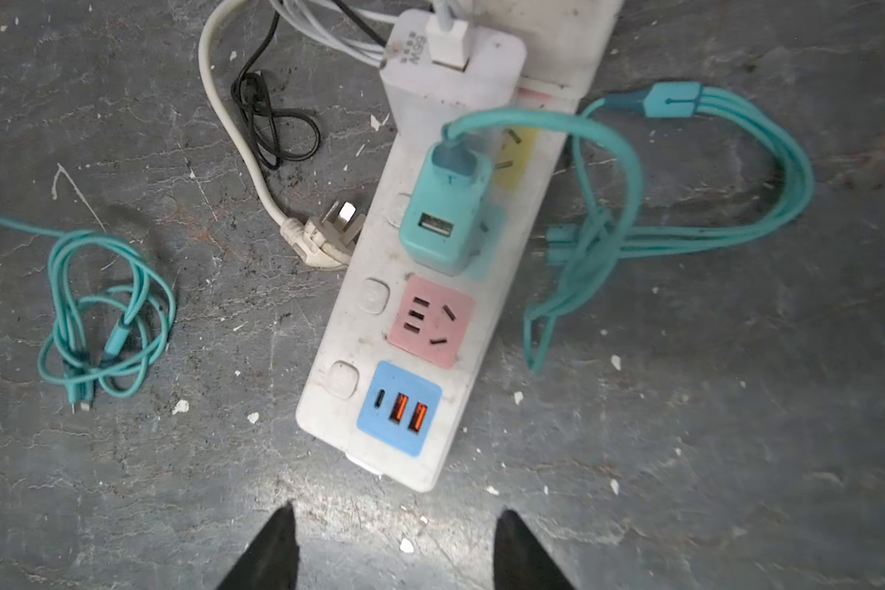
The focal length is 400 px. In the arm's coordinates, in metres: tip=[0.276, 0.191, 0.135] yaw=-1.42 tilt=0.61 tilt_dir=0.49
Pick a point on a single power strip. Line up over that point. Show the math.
Single power strip: at (344, 340)
Spot straight below the gripper: (448, 437)
Gap right in the image: about -0.051 m
Gap up in the image: about 0.041 m
Image right, in the arm's axes = (cos(yaw), sin(yaw)) = (cos(-1.42), sin(-1.42)) = (0.150, -0.989)
Image up, in the arm's axes = (-sin(yaw), cos(yaw)) = (0.989, 0.150)
Move = gap right * image right + gap up * image up = -0.051 * (0.150, -0.989) + 0.041 * (0.989, 0.150) = (0.033, 0.057) m
Target = tip + move = (0.276, 0.191) + (0.033, 0.057) = (0.309, 0.248) m
Length of the move = sqrt(0.033^2 + 0.057^2) = 0.066 m
Lined up already (within 0.02 m)? 0.066 >= 0.02, so no
